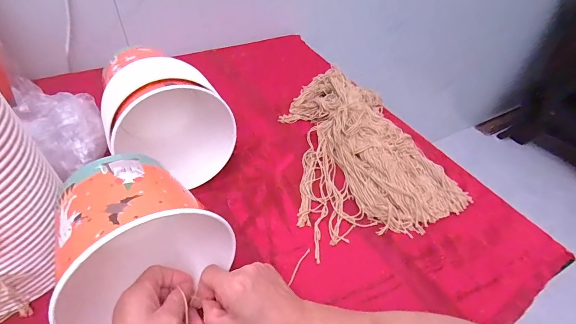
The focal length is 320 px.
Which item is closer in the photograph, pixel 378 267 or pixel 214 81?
pixel 378 267

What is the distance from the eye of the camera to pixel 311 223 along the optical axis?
17.94 inches

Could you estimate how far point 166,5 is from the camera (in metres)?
0.764

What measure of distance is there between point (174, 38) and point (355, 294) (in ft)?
2.426

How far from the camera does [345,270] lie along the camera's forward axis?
0.411m

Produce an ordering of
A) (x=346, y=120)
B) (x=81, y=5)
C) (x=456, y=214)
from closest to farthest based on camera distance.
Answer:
1. (x=456, y=214)
2. (x=346, y=120)
3. (x=81, y=5)

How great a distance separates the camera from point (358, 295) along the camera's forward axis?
0.389m

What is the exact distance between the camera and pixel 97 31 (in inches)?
27.90

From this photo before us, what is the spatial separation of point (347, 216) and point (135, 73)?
36.7 cm

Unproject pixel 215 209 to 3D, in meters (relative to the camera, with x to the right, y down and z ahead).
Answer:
(-0.105, 0.068, 0.460)

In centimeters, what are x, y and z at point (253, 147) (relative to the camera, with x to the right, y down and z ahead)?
(-6.0, -2.4, 55.7)

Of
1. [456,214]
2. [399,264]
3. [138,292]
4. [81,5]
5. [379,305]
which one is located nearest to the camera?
[138,292]

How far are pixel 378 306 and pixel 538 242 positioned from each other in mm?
262

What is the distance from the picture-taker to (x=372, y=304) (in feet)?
1.246

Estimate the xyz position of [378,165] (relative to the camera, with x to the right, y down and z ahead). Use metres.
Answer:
(0.148, 0.006, 0.523)

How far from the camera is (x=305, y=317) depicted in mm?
316

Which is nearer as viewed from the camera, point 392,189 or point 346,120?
point 392,189

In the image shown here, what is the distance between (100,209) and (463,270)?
42.6cm

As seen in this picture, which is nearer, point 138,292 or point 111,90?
point 138,292

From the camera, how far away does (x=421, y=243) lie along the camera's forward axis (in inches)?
17.48

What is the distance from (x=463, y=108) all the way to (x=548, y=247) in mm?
360

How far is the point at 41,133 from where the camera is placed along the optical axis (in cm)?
44.1

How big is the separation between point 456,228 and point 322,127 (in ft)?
0.884
